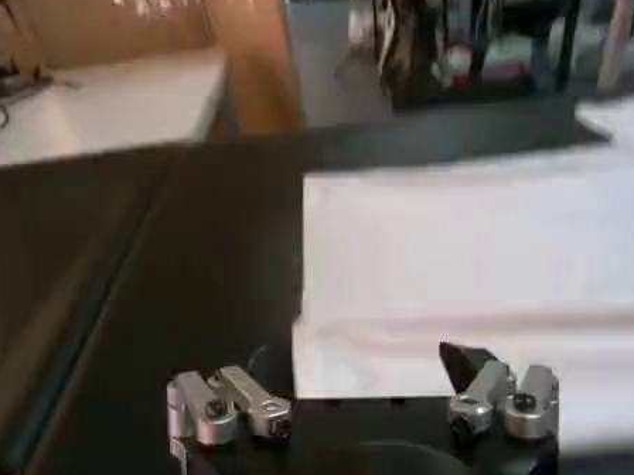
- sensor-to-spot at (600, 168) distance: 21.0 in
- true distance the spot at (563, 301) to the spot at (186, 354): 12.4 in
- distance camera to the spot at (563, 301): 14.7 in
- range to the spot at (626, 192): 19.2 in
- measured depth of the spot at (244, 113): 52.6 in
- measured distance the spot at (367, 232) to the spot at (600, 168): 11.4 in
